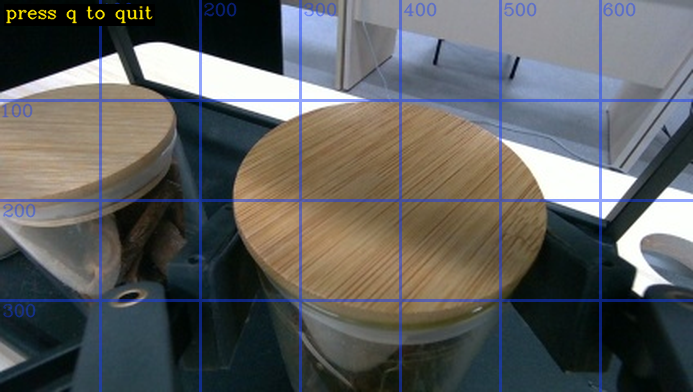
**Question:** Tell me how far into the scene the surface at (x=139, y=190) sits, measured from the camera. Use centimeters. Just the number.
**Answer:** 11.8

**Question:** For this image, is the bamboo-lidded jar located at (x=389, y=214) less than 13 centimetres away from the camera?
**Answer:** Yes

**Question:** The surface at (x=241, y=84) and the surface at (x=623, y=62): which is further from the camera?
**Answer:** surface at (x=623, y=62)

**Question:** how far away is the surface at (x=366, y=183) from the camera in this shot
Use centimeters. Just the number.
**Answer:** 6.8

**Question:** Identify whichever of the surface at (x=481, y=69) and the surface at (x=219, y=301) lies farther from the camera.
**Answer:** surface at (x=481, y=69)

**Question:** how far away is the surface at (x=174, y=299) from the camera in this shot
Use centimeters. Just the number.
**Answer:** 6.6

